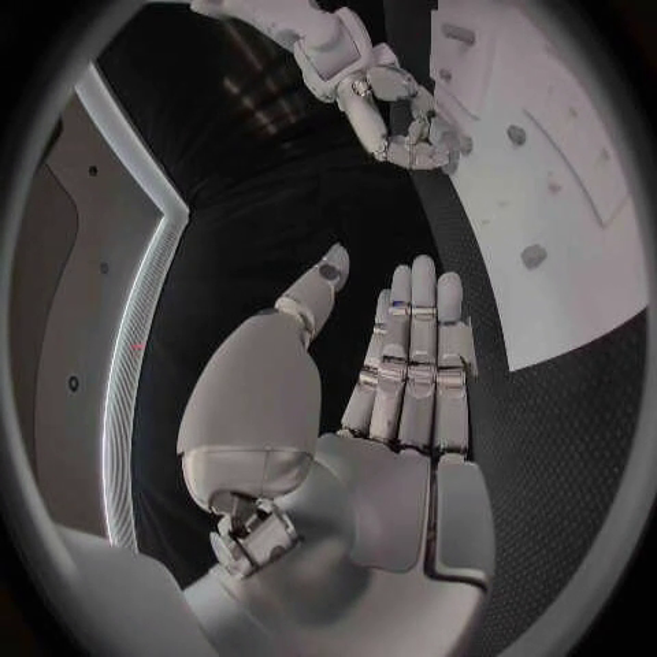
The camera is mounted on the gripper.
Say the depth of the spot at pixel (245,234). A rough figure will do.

97 centimetres.

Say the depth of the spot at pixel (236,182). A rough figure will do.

123 centimetres.

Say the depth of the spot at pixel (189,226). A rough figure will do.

135 centimetres.

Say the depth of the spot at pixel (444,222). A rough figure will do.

33 centimetres.

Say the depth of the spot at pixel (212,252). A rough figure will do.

104 centimetres.

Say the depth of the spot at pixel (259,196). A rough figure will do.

106 centimetres.

